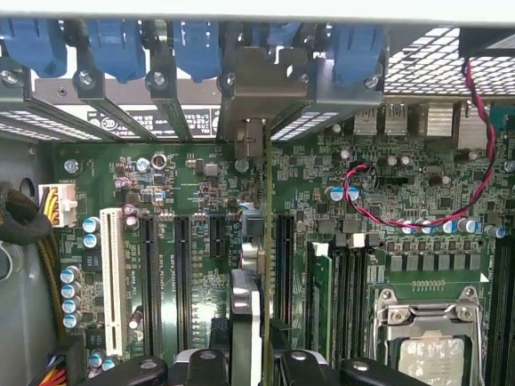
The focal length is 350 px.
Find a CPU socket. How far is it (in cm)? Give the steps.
Pixel: (427, 340)
Endpoints: (370, 347), (481, 346)
Apparent span = √((481 − 370)² + (347 − 346)²) = 111 px
Physical span ≈ 7.3 cm
Depth = focal length × physical span / apparent span = 350 × 7.3 / 111 = 23.0 cm
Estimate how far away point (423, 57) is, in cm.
12.3
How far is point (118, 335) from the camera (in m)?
0.202
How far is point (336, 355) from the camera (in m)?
0.223
